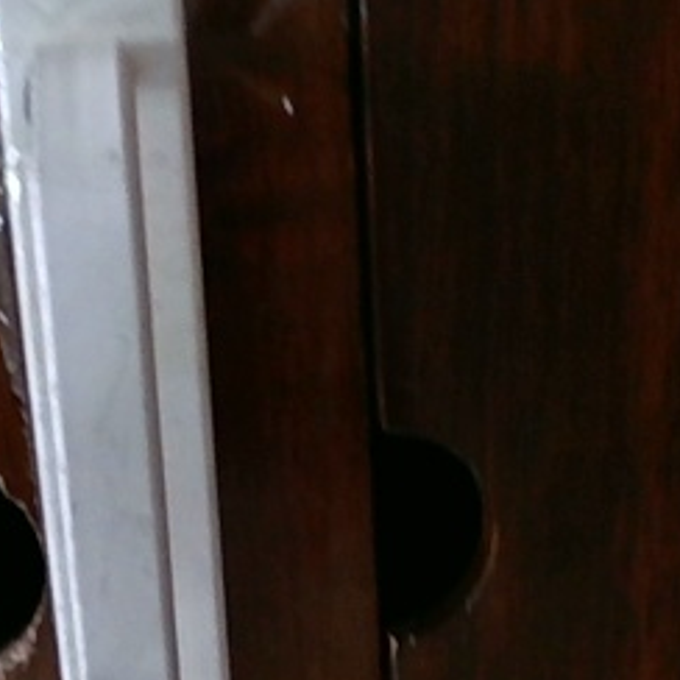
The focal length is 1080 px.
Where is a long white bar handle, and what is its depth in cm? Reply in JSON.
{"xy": [93, 73], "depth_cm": 14.7}
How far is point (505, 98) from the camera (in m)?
0.181
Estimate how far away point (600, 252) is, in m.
0.189
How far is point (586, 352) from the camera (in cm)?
19.3
